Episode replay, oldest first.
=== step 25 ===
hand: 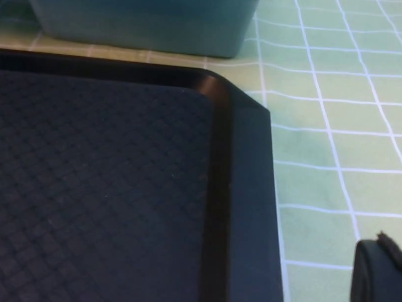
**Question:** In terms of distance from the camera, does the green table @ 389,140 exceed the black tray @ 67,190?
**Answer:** Yes

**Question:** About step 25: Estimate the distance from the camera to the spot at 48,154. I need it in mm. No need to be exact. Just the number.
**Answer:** 300

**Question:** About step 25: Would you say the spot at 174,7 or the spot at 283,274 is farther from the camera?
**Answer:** spot at 174,7

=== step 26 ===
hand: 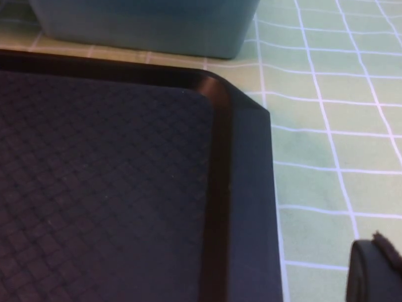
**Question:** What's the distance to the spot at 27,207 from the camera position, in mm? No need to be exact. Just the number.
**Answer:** 271

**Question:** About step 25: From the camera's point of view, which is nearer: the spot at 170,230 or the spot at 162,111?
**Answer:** spot at 170,230

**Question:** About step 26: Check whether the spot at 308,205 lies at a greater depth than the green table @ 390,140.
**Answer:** No

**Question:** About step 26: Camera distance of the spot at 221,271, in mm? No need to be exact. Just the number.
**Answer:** 225

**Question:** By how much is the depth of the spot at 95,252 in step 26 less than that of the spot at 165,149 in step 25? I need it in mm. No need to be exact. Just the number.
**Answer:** 57

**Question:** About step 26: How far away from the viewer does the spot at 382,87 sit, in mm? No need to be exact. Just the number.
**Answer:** 374

